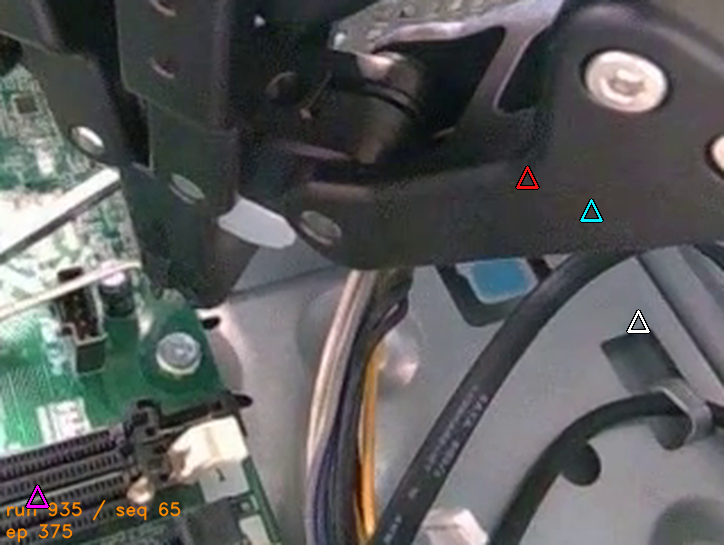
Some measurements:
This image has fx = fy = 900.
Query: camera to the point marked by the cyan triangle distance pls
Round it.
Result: 9 cm
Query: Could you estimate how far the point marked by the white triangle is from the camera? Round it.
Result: 21 cm
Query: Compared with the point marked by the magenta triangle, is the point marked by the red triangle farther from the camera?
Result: no
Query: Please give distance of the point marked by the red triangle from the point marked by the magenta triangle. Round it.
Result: 10 cm
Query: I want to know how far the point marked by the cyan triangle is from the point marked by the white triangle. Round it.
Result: 13 cm
